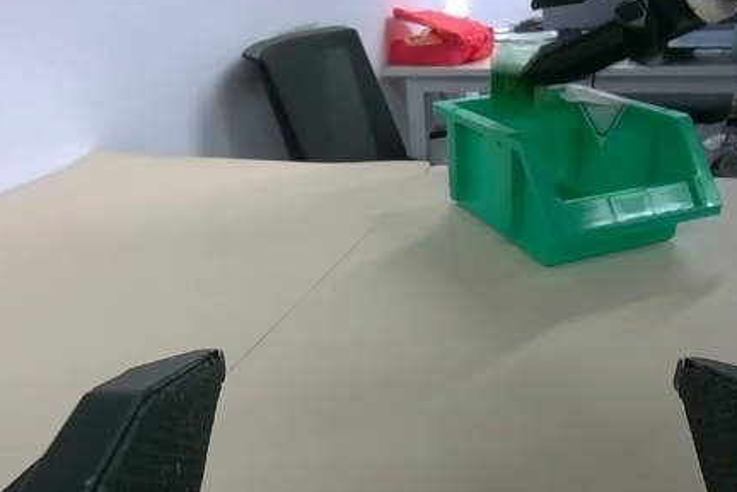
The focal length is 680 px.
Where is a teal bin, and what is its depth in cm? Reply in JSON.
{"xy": [575, 173], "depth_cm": 58.6}
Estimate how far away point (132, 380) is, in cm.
8.2
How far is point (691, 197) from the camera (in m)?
0.471
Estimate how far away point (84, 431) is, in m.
0.069
